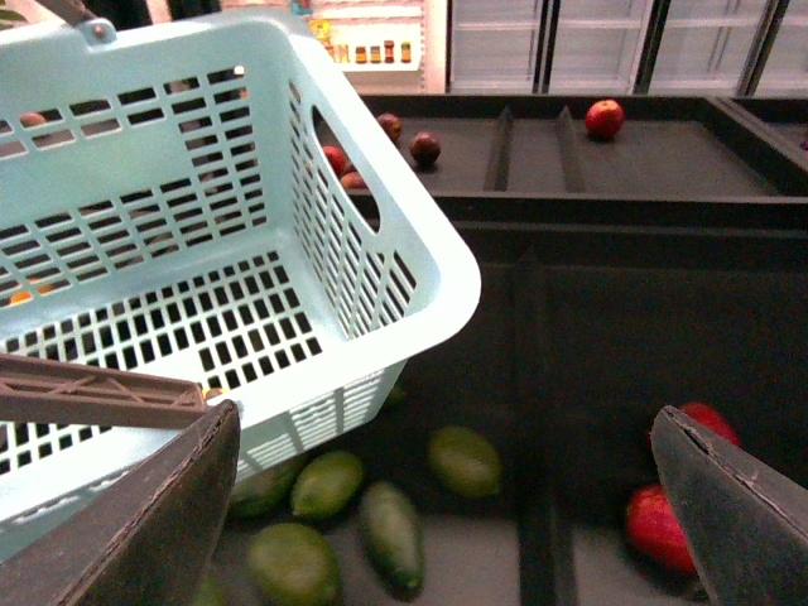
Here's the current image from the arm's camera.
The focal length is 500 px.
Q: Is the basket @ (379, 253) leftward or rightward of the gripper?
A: left
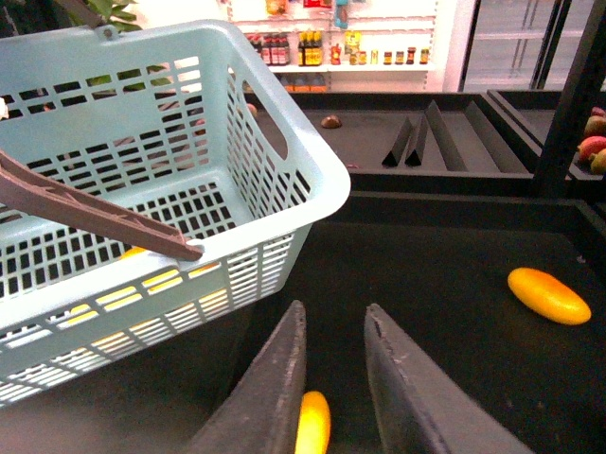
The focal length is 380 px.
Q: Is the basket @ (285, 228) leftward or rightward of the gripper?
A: left
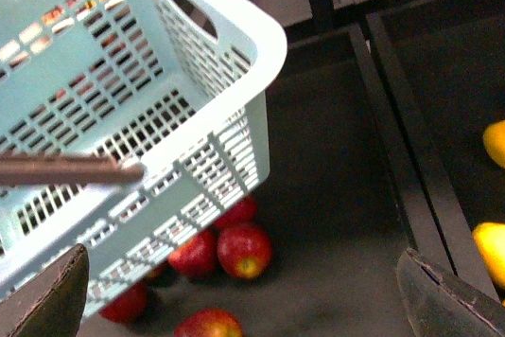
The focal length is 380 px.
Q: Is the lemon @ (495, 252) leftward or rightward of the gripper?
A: right
